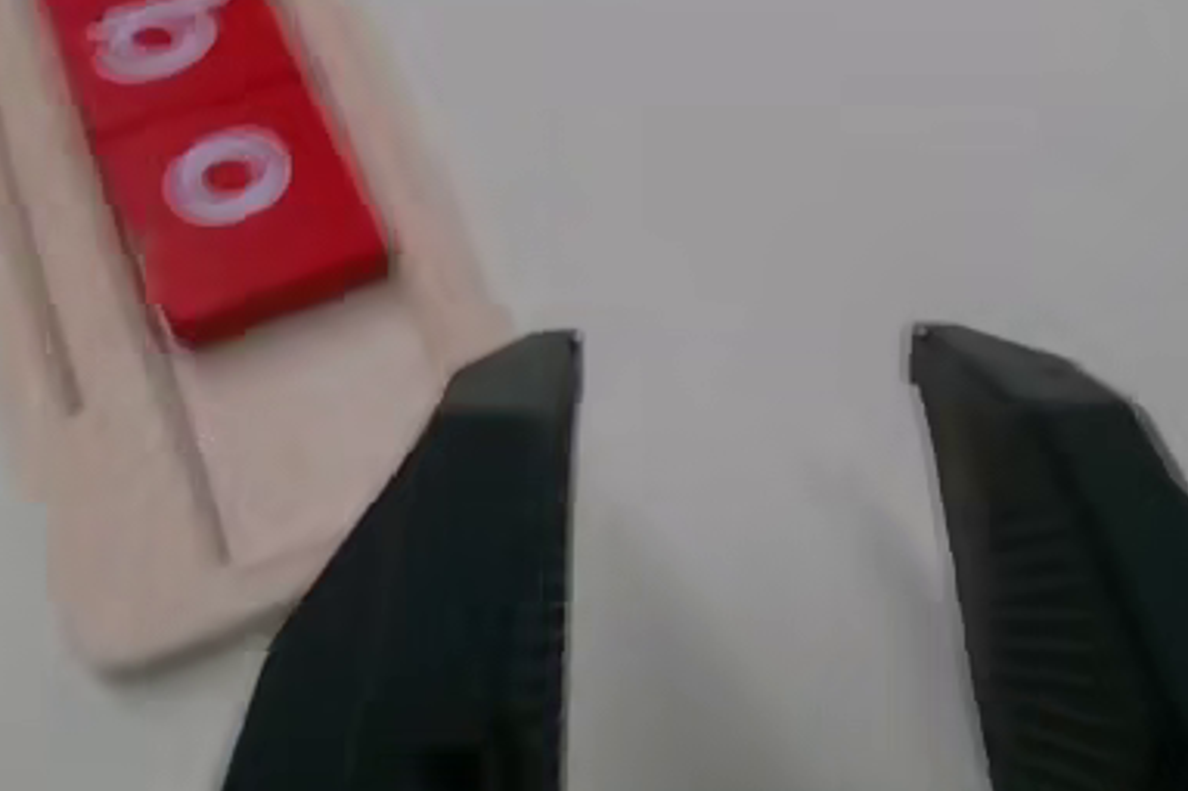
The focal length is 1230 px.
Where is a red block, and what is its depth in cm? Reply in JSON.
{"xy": [240, 200], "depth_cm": 17.2}
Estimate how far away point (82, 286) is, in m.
0.169
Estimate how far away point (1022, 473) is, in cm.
7.8
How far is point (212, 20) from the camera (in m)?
0.184
